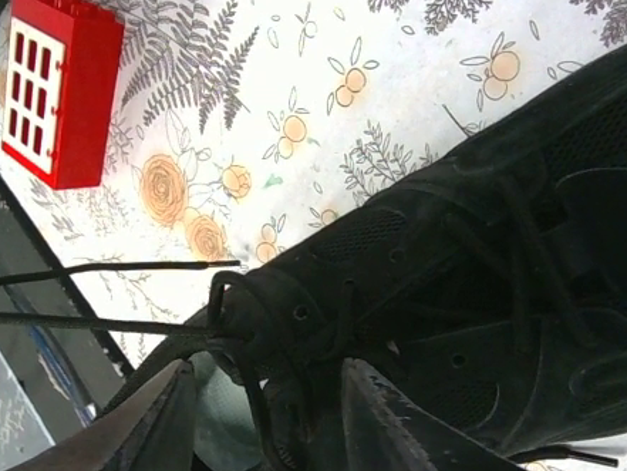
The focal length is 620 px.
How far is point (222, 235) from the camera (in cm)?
31.9
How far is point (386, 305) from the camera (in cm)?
16.0
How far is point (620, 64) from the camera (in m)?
0.14
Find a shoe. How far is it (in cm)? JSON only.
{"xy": [603, 273], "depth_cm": 14.0}
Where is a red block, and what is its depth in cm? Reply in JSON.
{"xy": [67, 34], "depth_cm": 31.8}
